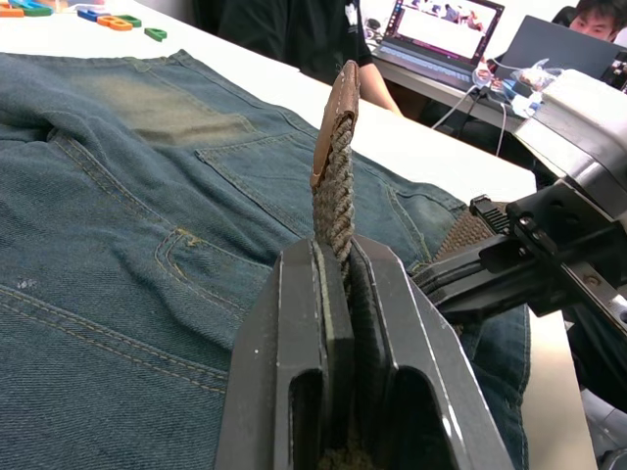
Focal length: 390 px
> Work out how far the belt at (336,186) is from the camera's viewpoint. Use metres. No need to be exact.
0.10
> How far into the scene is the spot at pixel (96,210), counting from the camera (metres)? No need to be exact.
0.23
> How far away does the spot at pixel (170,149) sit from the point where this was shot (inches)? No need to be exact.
12
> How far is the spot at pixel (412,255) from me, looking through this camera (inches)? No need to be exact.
12
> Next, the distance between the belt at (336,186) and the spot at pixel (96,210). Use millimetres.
195
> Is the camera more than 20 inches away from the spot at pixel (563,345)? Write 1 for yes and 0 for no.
0
